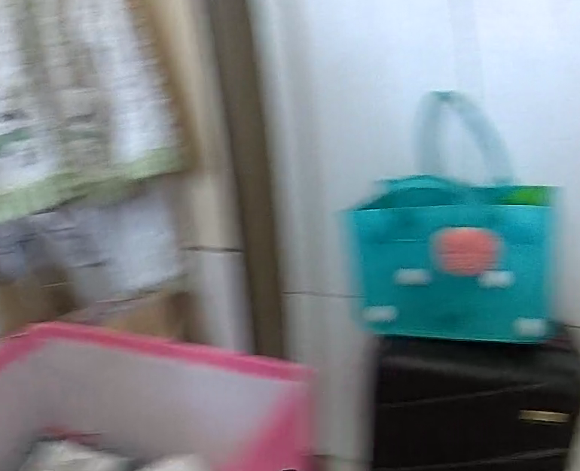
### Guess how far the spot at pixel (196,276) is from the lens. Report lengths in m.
Around 1.367 m.

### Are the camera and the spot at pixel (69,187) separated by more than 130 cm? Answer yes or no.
No.

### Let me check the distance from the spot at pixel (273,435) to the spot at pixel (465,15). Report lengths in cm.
Around 82.4 cm.

